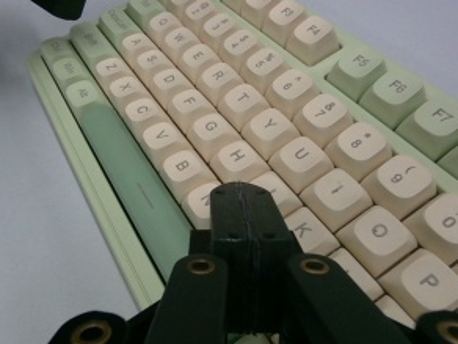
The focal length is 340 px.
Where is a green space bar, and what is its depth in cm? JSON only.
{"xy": [159, 220], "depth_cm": 12.2}
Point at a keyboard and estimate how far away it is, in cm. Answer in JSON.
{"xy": [204, 93], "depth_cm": 15.7}
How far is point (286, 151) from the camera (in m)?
0.13
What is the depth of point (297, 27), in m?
0.15
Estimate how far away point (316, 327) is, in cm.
5.5
